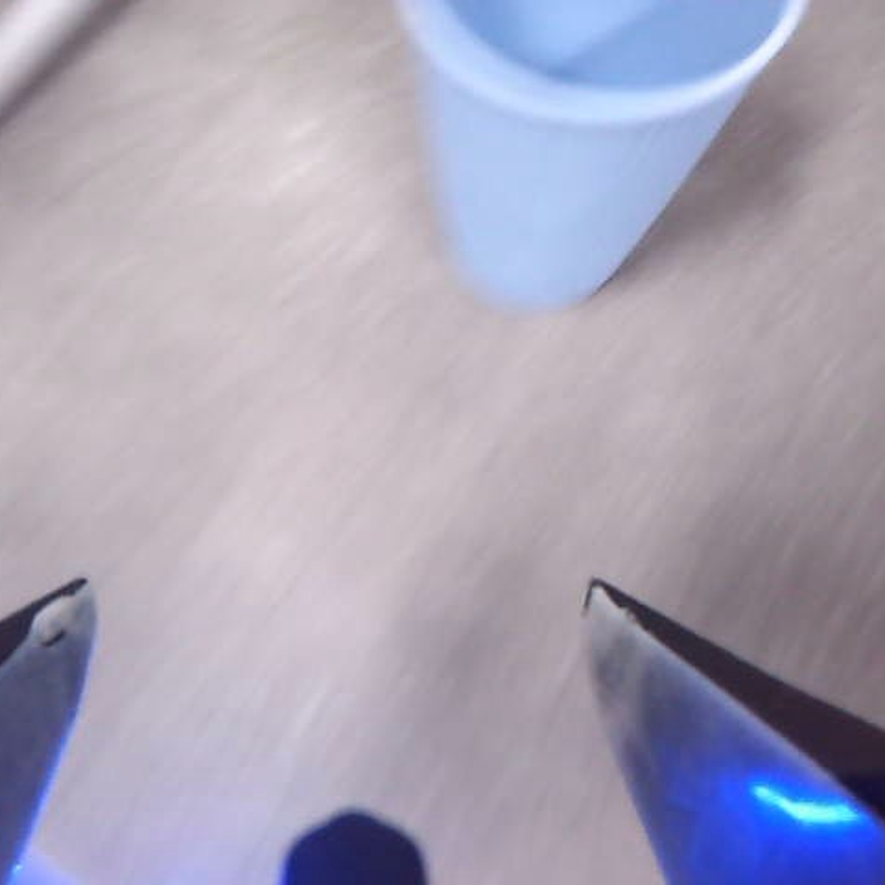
gripper move toward the cup located at (574, 141) (inches): right by 1.9, up by 2.7 and forward by 2.6
